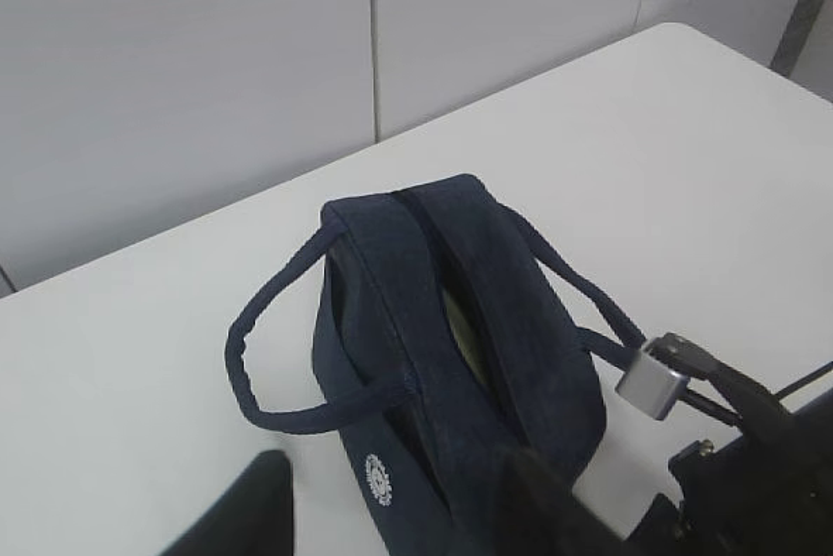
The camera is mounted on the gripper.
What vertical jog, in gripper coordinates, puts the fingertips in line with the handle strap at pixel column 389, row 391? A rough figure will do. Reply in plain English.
The up/down offset of the handle strap at pixel column 389, row 391 from the tool axis, in gripper coordinates, is 0.09 meters down.

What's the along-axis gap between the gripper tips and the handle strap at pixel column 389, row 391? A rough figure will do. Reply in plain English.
The approach depth from the fingertips to the handle strap at pixel column 389, row 391 is about 0.22 meters.

